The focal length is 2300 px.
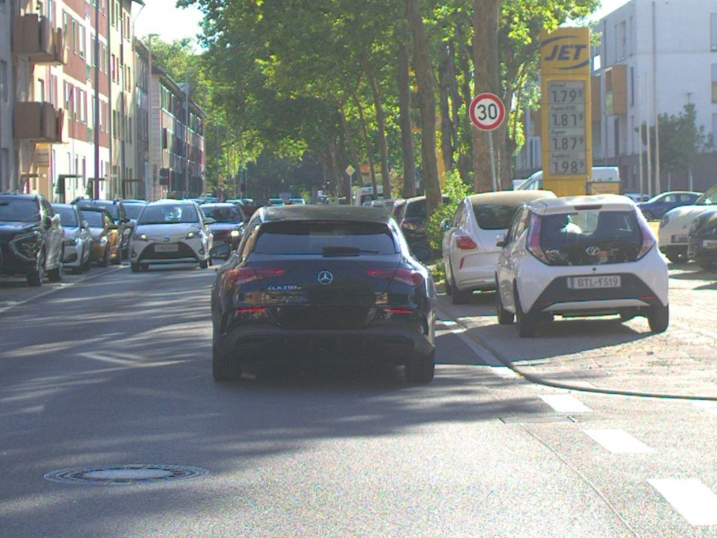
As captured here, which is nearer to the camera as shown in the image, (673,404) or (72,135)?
(673,404)

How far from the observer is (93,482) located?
11639mm

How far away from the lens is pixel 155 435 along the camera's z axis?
1411cm

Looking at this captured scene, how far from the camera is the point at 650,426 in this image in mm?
14840

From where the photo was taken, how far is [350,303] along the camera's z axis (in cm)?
1735

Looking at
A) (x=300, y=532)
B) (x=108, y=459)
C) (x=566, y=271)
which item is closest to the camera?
(x=300, y=532)

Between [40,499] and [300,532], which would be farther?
[40,499]

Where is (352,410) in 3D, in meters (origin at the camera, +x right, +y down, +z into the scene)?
(-0.04, 0.98, 16.02)

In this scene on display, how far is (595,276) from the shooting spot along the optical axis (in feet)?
79.2

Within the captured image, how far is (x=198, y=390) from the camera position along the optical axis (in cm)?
1754

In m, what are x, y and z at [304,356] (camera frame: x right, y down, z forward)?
(-0.42, 0.67, 17.80)

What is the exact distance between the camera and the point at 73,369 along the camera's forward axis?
20.8m

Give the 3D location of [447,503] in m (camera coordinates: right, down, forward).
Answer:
(0.42, 1.10, 10.89)

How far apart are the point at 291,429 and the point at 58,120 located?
58.7 metres

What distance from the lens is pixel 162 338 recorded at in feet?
80.5

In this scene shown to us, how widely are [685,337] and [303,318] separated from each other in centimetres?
722

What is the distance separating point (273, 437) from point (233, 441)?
46cm

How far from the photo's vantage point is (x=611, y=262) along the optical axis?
24144mm

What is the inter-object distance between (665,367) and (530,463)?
8.01 m

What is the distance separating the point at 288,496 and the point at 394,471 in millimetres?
1164

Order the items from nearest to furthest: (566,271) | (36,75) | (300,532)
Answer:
(300,532)
(566,271)
(36,75)

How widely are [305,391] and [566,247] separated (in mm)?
7313
